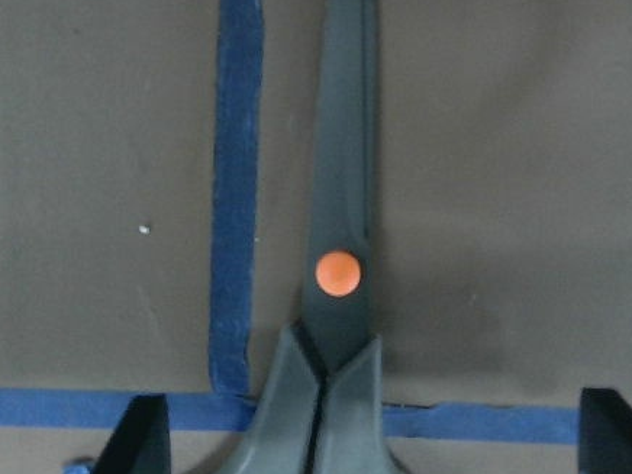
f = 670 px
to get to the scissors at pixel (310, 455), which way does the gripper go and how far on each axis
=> 14 mm left, 14 mm down and 5 mm forward in the gripper frame.
